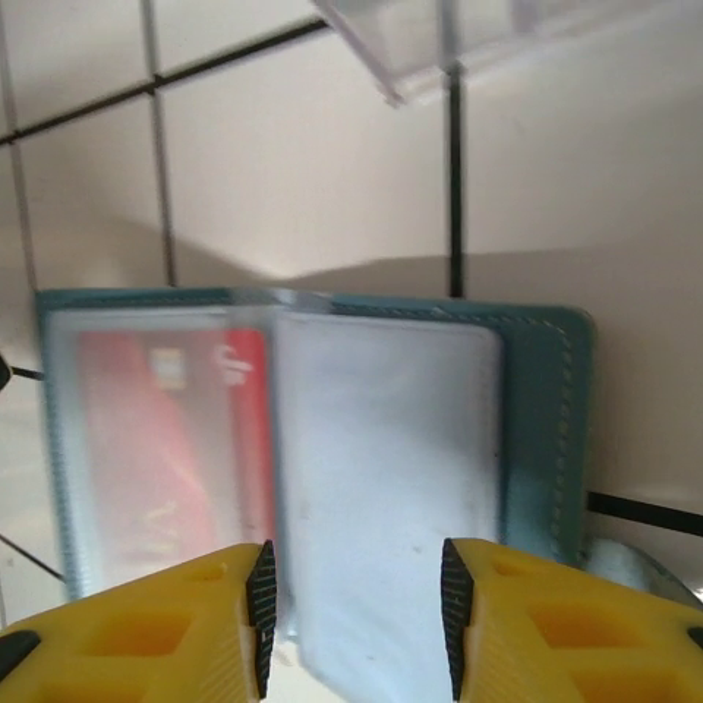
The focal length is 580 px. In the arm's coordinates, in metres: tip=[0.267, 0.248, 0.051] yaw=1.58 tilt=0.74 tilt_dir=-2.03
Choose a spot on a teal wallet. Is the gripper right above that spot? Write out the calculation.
Teal wallet: at (384, 454)
Going straight down, the gripper lands at: (448, 512)
Error right in the image ≈ -0.016 m
Error up in the image ≈ 0.009 m
Image right, in the arm's axes = (cos(yaw), sin(yaw)) = (cos(1.58), sin(1.58)) = (-0.009, 1.000)
Image up, in the arm's axes = (-sin(yaw), cos(yaw)) = (-1.000, -0.009)
Move = error right × image right + error up × image up = -0.016 × (-0.009, 1.000) + 0.009 × (-1.000, -0.009) = (-0.009, -0.016) m
Goal = tip + move = (0.267, 0.248) + (-0.009, -0.016) = (0.258, 0.232) m
Distance to move = √((-0.009)² + (-0.016)²) = 0.018 m
Lined up (within 0.02 m)? 0.018 < 0.02, so yes
